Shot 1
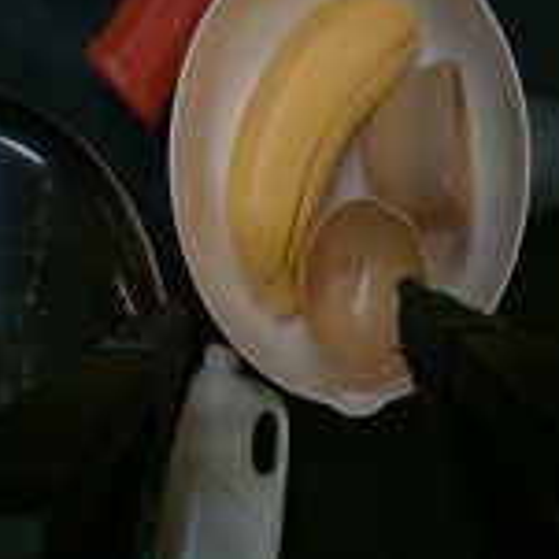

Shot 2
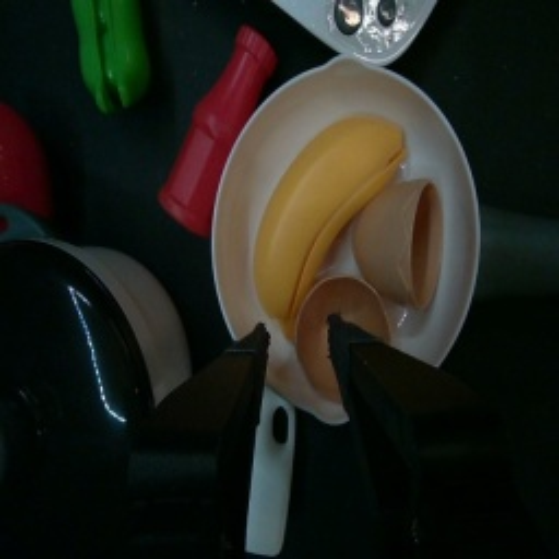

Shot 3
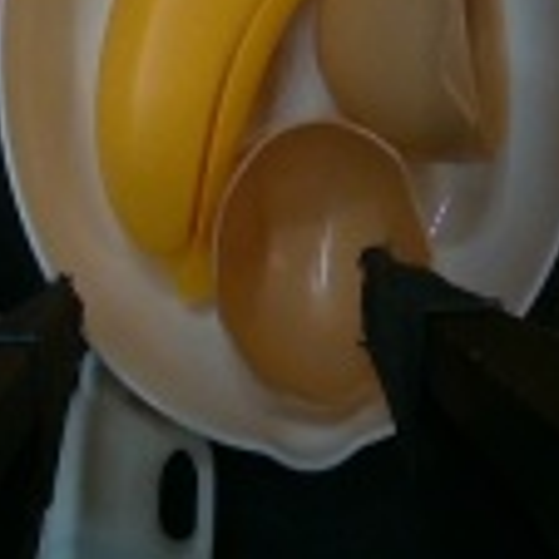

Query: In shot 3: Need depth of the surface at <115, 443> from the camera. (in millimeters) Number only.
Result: 164
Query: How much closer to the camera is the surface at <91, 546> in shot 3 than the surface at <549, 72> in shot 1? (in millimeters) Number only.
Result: 48
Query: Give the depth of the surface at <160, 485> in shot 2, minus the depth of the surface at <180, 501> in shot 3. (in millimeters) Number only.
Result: -105
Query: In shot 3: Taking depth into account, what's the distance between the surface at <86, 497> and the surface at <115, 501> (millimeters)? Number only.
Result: 6
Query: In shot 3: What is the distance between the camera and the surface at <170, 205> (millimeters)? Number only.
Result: 151
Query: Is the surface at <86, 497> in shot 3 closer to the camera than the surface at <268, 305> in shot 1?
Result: Yep
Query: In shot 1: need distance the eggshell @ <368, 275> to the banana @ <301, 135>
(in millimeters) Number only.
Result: 41
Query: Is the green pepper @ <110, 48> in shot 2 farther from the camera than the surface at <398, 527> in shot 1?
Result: Nope
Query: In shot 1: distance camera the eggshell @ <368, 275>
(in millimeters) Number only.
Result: 192
